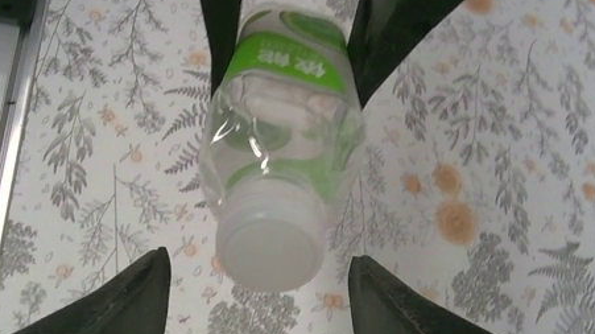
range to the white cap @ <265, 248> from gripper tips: 6 millimetres
